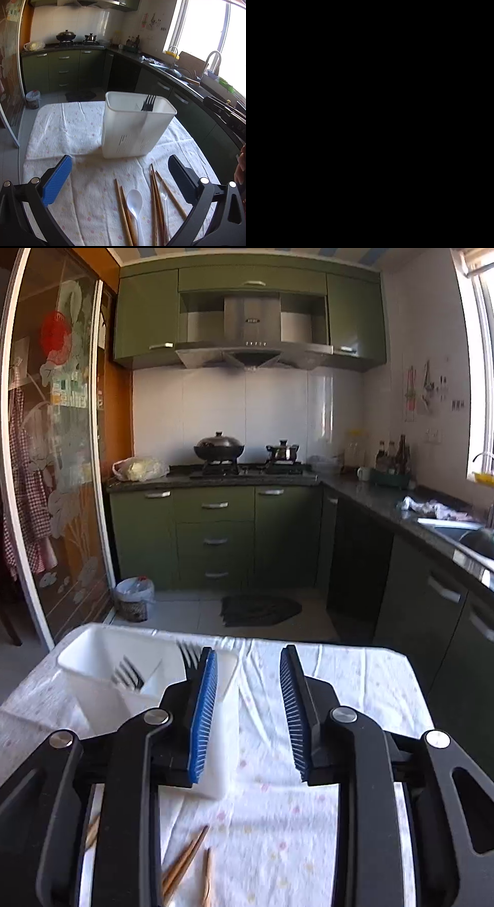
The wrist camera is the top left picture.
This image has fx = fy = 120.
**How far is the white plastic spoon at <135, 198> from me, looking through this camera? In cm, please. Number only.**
21.2

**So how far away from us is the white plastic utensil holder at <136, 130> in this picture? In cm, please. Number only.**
22.8

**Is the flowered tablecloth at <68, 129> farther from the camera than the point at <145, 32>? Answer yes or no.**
no

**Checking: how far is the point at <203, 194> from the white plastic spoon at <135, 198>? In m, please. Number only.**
0.202

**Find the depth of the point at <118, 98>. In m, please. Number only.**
0.233

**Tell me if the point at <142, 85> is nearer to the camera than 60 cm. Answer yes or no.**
no

